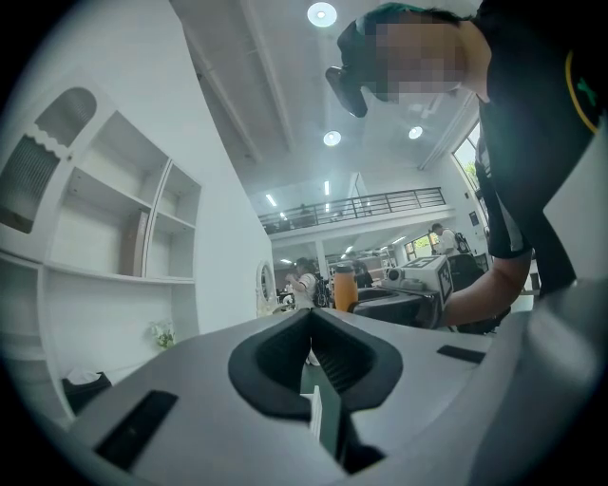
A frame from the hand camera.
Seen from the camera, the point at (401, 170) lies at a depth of 542 centimetres.
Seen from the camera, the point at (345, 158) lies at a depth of 515 centimetres.
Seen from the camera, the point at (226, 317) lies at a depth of 116 centimetres.
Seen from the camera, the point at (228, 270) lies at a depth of 140 centimetres.
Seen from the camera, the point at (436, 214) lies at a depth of 442 centimetres.
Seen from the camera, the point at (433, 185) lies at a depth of 500 centimetres.
